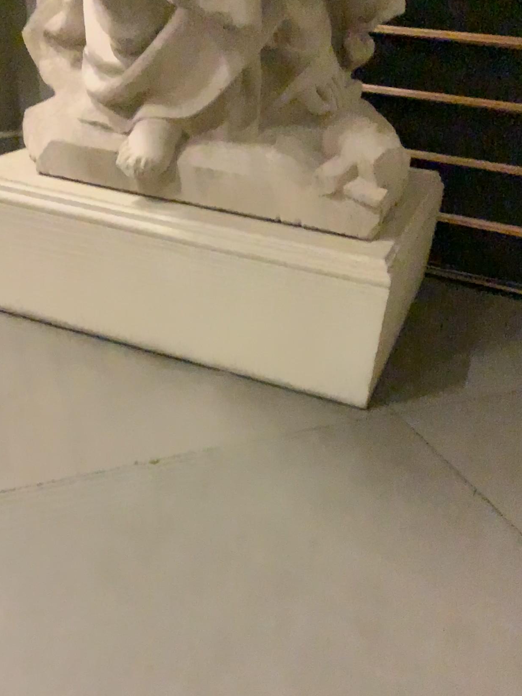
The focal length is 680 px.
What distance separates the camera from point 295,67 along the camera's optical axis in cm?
215

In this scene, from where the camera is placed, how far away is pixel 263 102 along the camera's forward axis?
2169mm

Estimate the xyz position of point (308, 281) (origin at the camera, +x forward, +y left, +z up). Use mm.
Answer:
(2058, -143, 201)

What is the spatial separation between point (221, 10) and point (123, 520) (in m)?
1.28

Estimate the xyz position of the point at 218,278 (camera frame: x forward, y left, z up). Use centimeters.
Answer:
(216, 13, 22)

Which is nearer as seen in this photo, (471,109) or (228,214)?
(228,214)

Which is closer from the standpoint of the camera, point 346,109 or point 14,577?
point 14,577

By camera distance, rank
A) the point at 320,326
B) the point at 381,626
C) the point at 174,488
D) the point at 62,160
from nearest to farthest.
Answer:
the point at 381,626 < the point at 174,488 < the point at 320,326 < the point at 62,160

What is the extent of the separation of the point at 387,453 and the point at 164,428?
0.65 metres

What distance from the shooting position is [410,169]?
8.84ft

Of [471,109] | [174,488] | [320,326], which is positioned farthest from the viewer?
[471,109]

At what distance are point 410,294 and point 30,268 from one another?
1379 millimetres

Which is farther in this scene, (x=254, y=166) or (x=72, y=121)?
(x=72, y=121)

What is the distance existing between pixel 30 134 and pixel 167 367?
1010 mm

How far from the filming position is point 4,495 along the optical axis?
5.48ft

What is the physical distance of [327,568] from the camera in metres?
1.56

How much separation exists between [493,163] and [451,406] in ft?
4.50

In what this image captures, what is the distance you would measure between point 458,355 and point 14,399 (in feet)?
5.17

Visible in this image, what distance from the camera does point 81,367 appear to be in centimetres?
224

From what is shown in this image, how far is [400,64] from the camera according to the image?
310cm

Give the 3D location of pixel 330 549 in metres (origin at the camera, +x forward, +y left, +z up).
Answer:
(1.61, -0.17, -0.48)

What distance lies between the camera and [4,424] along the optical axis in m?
1.92

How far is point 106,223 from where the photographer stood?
7.22ft
